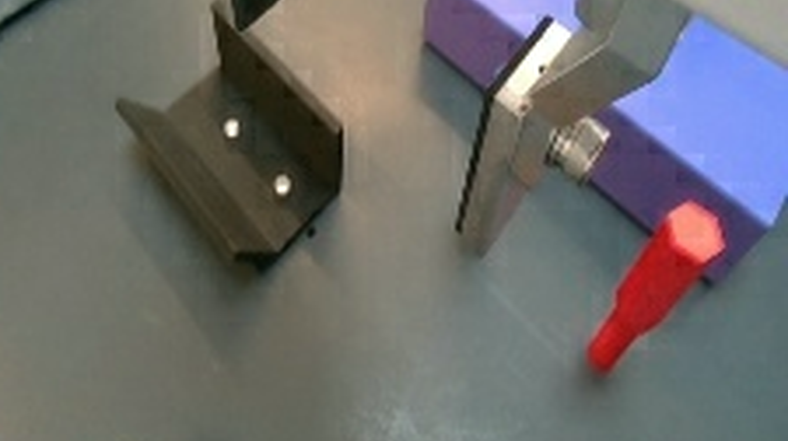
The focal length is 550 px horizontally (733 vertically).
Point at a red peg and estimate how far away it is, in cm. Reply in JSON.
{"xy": [691, 236], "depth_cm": 22.7}
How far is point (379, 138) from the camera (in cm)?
37.9
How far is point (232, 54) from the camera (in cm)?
37.1
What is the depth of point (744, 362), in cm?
30.9
